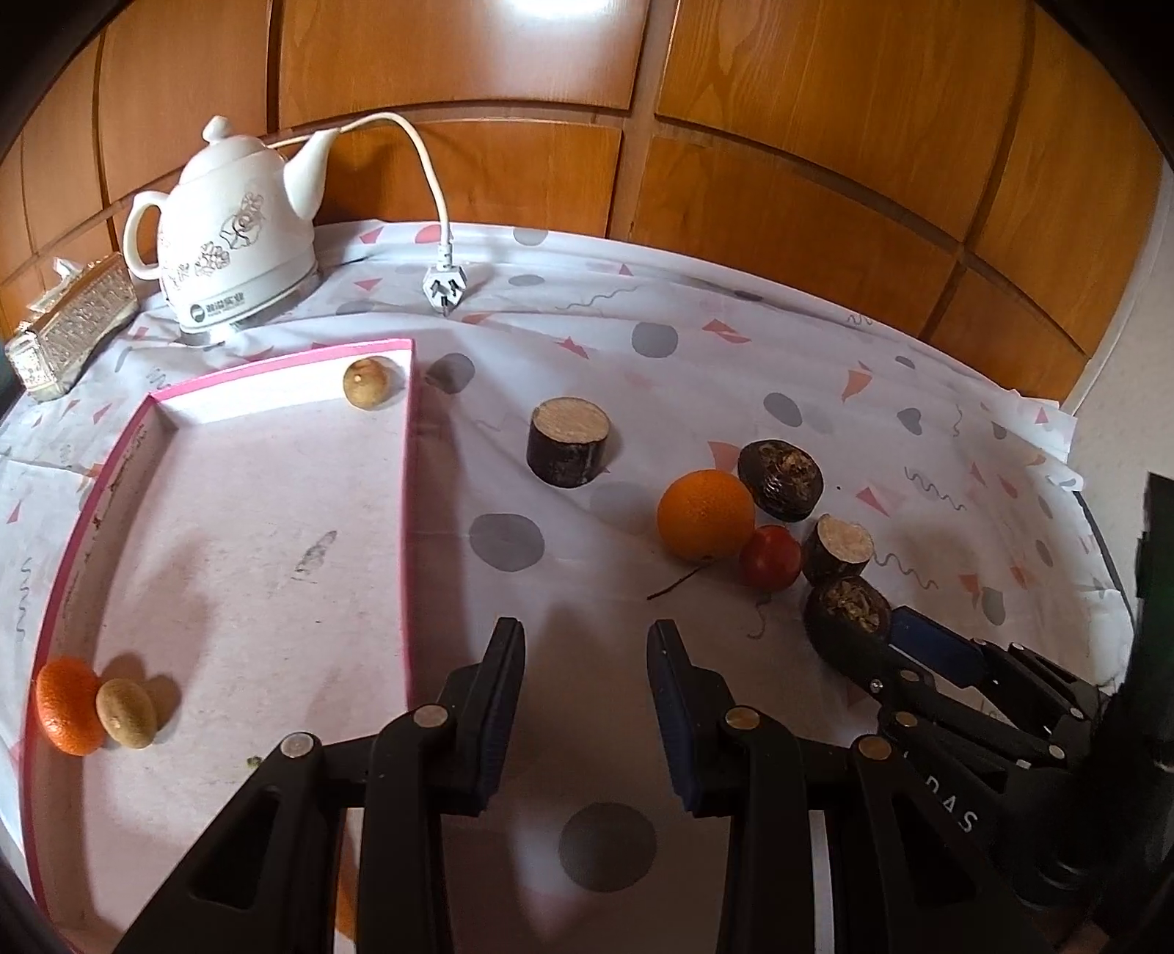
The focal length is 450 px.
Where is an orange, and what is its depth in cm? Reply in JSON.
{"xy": [706, 508], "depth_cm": 16.9}
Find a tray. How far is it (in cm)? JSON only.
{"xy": [230, 571], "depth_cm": 14.6}
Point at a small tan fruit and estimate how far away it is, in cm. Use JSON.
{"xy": [365, 379], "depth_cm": 20.0}
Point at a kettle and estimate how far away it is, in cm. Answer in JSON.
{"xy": [246, 263], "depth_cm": 23.5}
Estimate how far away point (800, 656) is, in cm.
16.5
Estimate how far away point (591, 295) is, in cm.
33.4
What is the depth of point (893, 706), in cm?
10.6
